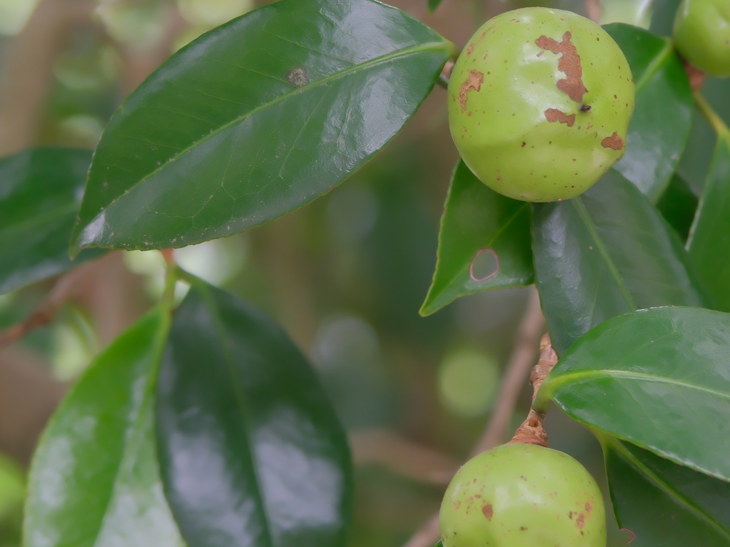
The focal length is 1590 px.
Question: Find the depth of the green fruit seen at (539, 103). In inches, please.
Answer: 9.3 inches.

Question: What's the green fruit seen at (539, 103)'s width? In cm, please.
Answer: 2.9 centimeters.

